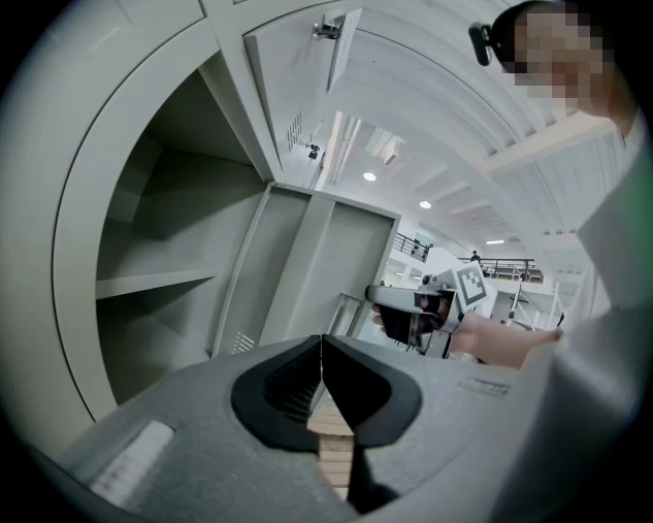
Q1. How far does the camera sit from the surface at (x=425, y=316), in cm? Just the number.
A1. 21.0

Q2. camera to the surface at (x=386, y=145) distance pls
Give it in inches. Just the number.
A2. 145.5

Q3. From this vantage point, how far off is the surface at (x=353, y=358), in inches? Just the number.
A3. 2.9

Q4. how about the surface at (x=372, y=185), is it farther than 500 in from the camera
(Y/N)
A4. N

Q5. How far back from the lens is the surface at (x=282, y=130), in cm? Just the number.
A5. 20.2

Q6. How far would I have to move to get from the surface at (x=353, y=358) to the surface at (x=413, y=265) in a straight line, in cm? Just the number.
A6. 742.3

